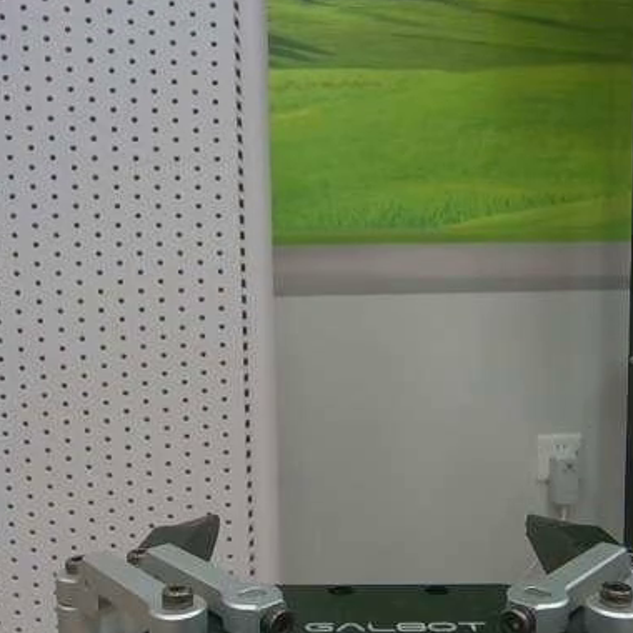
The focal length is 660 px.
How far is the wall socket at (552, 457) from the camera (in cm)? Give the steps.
Actual size: about 7.8 cm
Endpoints: (537, 457), (580, 457)
Apparent size = 580 - 537 = 43 px
Distance from the camera = focal length * actual size / apparent size = 660 * 7.8 / 43 = 119.7 cm
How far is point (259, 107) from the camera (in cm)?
58.0
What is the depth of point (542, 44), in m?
1.121
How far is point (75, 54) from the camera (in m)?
0.547
